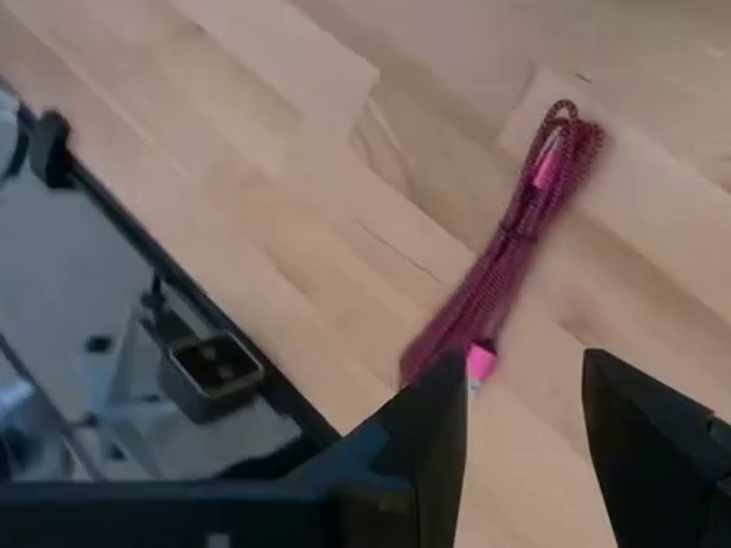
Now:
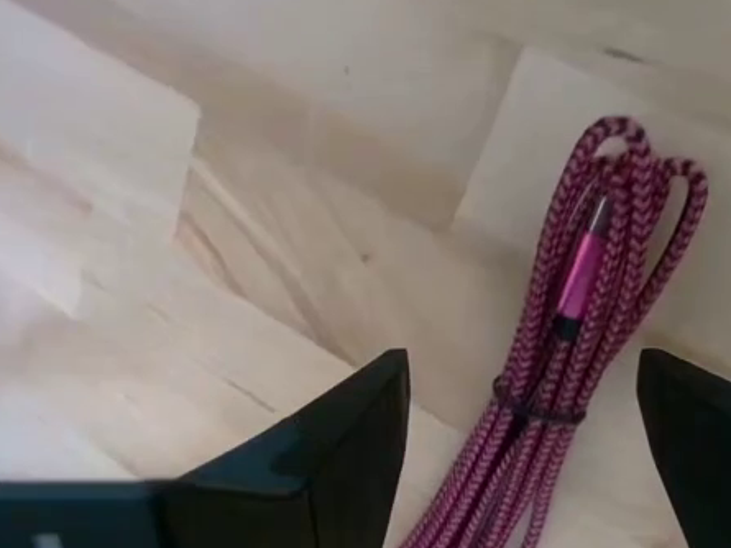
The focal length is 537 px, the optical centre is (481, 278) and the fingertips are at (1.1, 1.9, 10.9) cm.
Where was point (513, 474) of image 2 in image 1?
[497, 275]
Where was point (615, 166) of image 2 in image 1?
[564, 121]
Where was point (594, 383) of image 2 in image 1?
[544, 222]
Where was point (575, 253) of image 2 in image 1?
[544, 160]
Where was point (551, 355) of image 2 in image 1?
[526, 205]
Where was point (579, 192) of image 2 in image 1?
[549, 131]
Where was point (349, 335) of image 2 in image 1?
[431, 198]
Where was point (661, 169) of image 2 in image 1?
[584, 126]
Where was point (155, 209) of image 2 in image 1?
[337, 121]
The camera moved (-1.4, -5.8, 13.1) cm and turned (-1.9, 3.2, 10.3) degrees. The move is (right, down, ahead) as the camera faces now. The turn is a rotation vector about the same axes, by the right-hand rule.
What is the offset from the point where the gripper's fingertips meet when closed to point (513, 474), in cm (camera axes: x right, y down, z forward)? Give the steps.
In image 1: (497, 275)
Lens distortion: small
Corrected for the turn = (497, 275) rotated by (1.9, -3.2, -10.3) degrees = (465, 257)
Disparity in y = 257 − 474 = -217 px
Pixels from centre = 257 − 278 = -21 px
Depth = (focal length × move down − pixels from centre × move ahead) ÷ disparity = (537 × (-5.8) − (-21) × 13.1) ÷ (-217) = (-3114.6 − (-275.1)) ÷ (-217) = -2839.5 ÷ (-217) = 13.1 cm
Right of the camera = (x − centre x) × depth ÷ focal length = (513 − 481) × 13.1 ÷ 537 = 0.8 cm
Down from the camera = (y − centre y) × depth ÷ focal length = (474 − 278) × 13.1 ÷ 537 = 4.8 cm
From the fingertips = (right, down, depth) − fingertips = (0.8, 4.8, 13.1) − (1.1, 1.9, 10.9) = (-0.3, 2.9, 2.2) cm
Is that point where the fingertips would close? no
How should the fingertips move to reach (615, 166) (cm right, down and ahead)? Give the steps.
In image 1: (564, 121)
Lens distortion: small
Corrected for the turn = (564, 121) rotated by (1.9, -3.2, -10.3) degrees = (503, 93)
Disparity in x = 503 − 615 = -112 px
Pixels from centre = 503 − 481 = 22 px
Depth = (focal length × move right − pixels from centre × move ahead) ÷ disparity = (537 × (-1.4) − 22 × 13.1) ÷ (-112) = (-751.8 − 288.2) ÷ (-112) = -1040 ÷ (-112) = 9.3 cm
Right of the camera = (x − centre x) × depth ÷ focal length = (615 − 481) × 9.3 ÷ 537 = 2.3 cm
Down from the camera = (y − centre y) × depth ÷ focal length = (166 − 278) × 9.3 ÷ 537 = -1.9 cm
From the fingertips = (right, down, depth) − fingertips = (2.3, -1.9, 9.3) − (1.1, 1.9, 10.9) = (1.2, -3.8, -1.6) cm
Is that point where the fingertips would close? no
